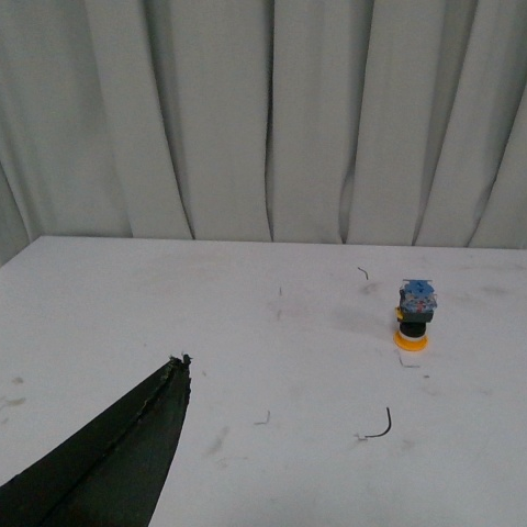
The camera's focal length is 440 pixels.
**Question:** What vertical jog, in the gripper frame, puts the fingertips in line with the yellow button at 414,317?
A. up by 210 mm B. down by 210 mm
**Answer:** B

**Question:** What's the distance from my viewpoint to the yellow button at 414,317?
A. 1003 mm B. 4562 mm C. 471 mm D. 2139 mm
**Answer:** C

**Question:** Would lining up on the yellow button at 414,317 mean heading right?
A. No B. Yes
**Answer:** B

